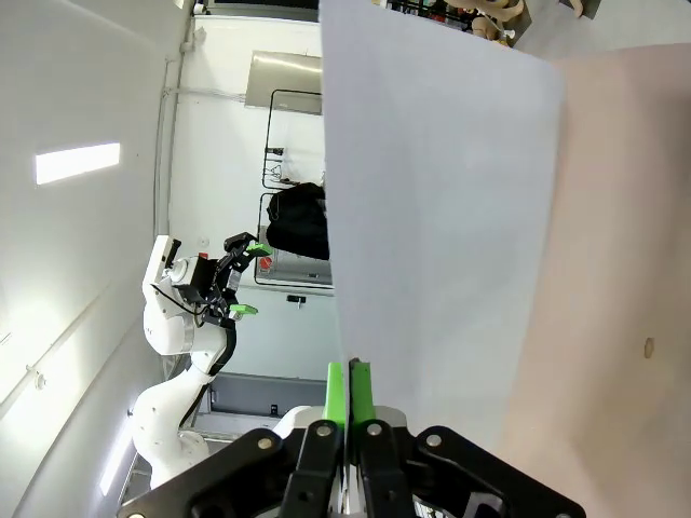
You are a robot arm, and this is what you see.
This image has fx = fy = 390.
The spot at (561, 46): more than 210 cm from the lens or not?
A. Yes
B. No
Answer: B
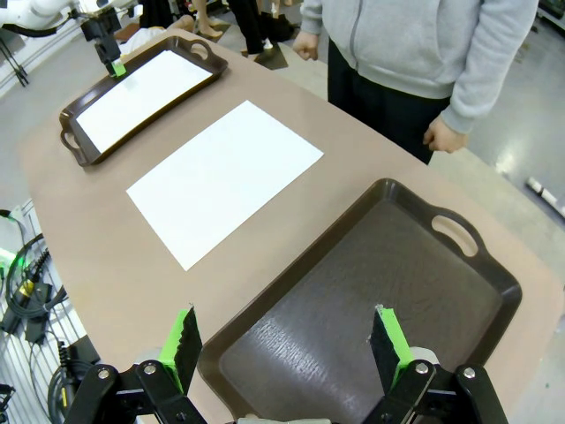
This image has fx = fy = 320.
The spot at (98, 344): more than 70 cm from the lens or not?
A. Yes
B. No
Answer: B
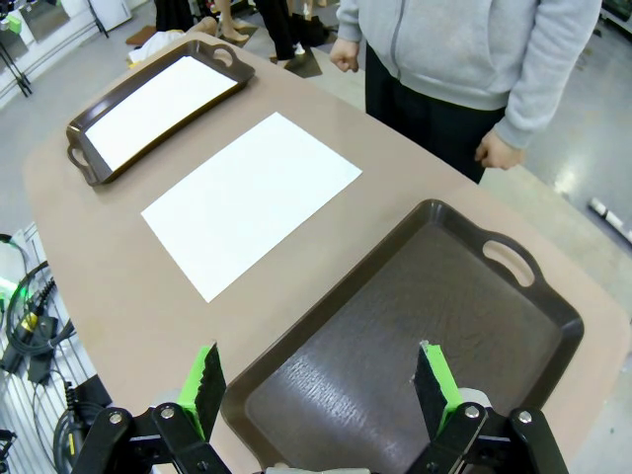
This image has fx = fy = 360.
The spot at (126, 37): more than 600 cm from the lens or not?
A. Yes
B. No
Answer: B
